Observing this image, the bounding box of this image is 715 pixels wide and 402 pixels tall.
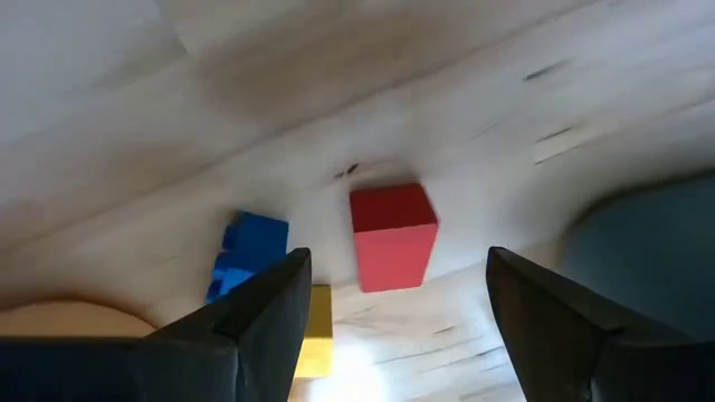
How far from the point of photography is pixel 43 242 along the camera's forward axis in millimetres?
146

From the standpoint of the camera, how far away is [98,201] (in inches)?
5.43

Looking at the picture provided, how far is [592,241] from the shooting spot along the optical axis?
0.490 feet

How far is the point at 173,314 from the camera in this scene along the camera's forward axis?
17.9cm

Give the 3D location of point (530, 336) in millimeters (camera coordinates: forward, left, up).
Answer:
(82, -38, -30)

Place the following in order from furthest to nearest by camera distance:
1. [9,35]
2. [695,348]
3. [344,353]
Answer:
1. [344,353]
2. [9,35]
3. [695,348]

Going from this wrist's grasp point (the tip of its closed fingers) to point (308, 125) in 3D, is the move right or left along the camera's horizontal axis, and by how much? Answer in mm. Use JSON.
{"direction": "left", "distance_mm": 29}

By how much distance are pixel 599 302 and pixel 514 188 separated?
88 millimetres

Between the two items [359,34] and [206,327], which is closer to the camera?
[206,327]

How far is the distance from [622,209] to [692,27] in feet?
0.223

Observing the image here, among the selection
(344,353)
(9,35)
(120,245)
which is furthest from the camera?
(344,353)

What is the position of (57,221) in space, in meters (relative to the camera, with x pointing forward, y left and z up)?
(0.141, 0.120, -0.007)

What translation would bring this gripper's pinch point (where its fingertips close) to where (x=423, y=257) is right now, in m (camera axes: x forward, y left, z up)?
(0.031, -0.013, -0.002)

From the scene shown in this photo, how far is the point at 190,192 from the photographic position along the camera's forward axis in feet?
0.458

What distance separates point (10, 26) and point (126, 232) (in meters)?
0.077

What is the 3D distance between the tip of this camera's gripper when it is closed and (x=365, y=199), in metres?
0.039

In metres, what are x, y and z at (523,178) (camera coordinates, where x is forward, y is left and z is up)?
(0.151, -0.067, 0.011)

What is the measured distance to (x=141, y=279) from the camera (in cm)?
16.4

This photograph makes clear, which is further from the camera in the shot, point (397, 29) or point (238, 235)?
point (238, 235)

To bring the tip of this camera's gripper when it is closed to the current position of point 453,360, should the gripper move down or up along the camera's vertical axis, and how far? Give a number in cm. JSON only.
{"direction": "down", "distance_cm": 8.1}

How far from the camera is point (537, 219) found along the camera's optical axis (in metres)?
0.166

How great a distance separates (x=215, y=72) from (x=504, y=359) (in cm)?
23.6

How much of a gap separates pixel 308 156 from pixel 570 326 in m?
0.098

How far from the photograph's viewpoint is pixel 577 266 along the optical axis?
0.510 ft

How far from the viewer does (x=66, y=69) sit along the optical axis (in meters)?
0.110

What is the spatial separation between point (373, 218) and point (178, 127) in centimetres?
7.5

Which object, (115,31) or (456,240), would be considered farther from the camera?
(456,240)
